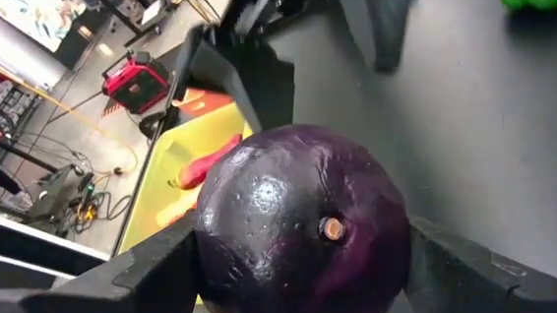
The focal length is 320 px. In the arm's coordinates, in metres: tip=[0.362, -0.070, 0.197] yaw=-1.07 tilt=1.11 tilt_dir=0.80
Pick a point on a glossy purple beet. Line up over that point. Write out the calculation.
Glossy purple beet: pixel (303, 233)
Going straight down, the gripper lands at: (299, 224)
Error right in the image ≈ 0.011 m
Error up in the image ≈ -0.016 m
Image right, in the arm's axes = (cos(yaw), sin(yaw)) = (cos(-1.07), sin(-1.07)) = (0.480, -0.877)
Image up, in the arm's axes = (-sin(yaw), cos(yaw)) = (0.877, 0.480)
Move = error right · image right + error up · image up = 0.011 · (0.480, -0.877) + (-0.016) · (0.877, 0.480) = (-0.009, -0.017) m
New position = tip + move = (0.362, -0.070) + (-0.009, -0.017) = (0.353, -0.087) m
Length of the move = √((-0.009)² + (-0.017)²) = 0.019 m
Lined up to begin with (within 0.02 m)? 0.019 < 0.02, so yes
